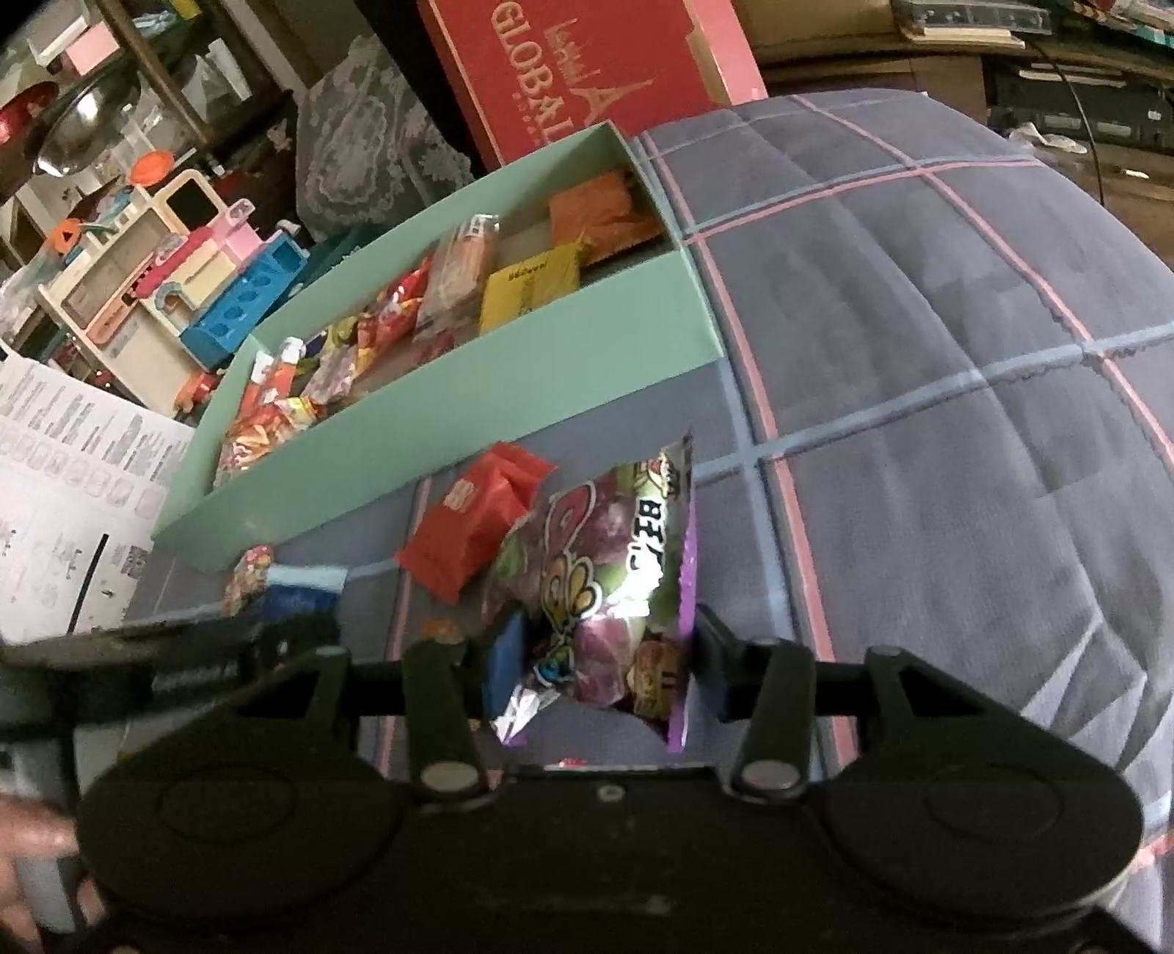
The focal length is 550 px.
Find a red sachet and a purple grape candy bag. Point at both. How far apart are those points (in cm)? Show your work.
Red sachet: pixel (462, 531), depth ~ 21.0 cm
Purple grape candy bag: pixel (605, 561), depth ~ 12.9 cm
Offset across the image ~ 5.7 cm
Depth offset = 21.0 - 12.9 = 8.1 cm
Total distance = sqrt(offset across the image**2 + depth offset**2) = sqrt(5.7**2 + 8.1**2) = 9.9 cm
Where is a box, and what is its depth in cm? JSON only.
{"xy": [633, 329], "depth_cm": 21.5}
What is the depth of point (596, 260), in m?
0.303
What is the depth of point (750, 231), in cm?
27.7
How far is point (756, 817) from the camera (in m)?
0.049
